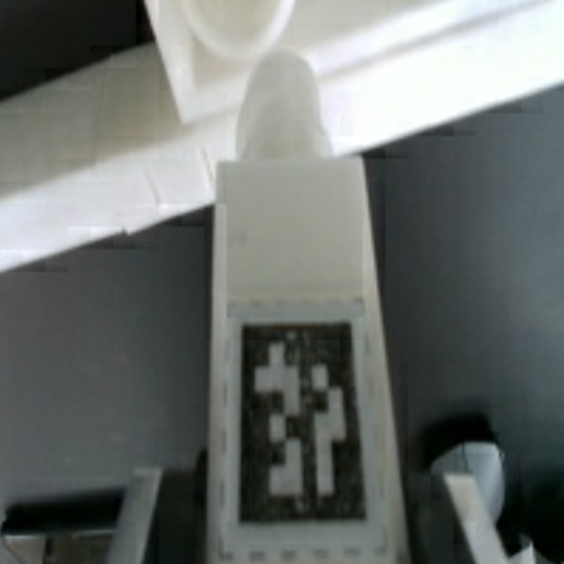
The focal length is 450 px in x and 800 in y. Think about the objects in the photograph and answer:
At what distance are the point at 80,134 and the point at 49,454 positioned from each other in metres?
0.230

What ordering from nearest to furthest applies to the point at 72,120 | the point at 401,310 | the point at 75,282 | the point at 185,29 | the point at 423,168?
the point at 185,29 < the point at 72,120 < the point at 423,168 < the point at 75,282 < the point at 401,310

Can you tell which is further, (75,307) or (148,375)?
(148,375)

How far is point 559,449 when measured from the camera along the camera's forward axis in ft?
1.251

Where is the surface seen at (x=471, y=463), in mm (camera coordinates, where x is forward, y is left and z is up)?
(346, -145, -78)

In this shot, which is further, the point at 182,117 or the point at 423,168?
the point at 423,168

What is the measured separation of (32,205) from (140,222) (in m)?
0.036

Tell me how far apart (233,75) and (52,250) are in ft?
0.271

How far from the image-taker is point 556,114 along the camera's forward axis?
0.633ft

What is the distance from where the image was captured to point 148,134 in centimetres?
14.8

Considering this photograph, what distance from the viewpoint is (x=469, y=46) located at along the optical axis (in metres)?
0.133

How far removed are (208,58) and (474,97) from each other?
8.4 cm

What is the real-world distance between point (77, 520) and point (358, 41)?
370 mm

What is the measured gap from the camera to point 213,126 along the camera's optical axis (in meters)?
0.143

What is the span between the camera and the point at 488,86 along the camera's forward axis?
0.458 ft

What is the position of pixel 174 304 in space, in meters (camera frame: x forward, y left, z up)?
(0.247, 0.060, -0.007)

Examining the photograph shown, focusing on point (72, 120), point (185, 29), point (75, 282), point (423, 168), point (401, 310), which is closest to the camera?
point (185, 29)

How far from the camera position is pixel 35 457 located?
1.096 feet

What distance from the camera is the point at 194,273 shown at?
0.234 m

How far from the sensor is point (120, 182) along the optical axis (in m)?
0.152

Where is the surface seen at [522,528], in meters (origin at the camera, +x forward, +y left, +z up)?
(0.486, -0.257, -0.148)

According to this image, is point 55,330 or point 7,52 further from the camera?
point 55,330

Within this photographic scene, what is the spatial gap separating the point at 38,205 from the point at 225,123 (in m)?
0.069
